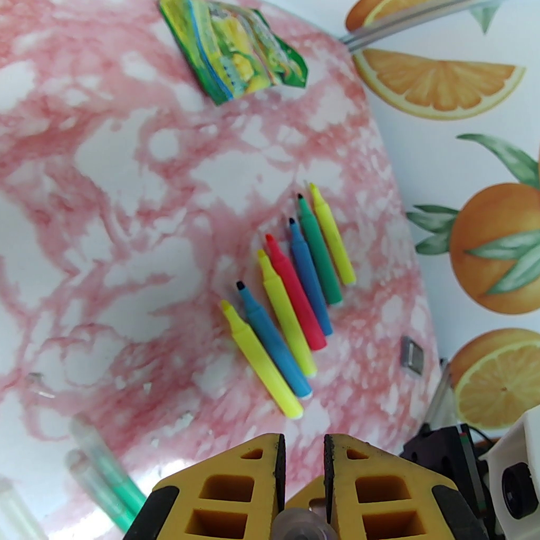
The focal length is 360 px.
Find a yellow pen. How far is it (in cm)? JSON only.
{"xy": [243, 334], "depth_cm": 25.8}
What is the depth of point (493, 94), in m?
0.533
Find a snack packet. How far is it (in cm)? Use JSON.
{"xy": [231, 49], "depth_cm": 27.2}
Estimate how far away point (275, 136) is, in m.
0.349
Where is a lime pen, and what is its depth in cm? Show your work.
Position in the image: (327, 223)
Edges: (312, 184), (351, 284)
Size in the image = √((351 - 312)² + (284 - 184)²) = 107 px
Real size ≈ 11.6 cm
Depth = focal length · real size / size in the image = 360 · 11.6 / 107 = 39.0 cm
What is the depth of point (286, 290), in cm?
31.0
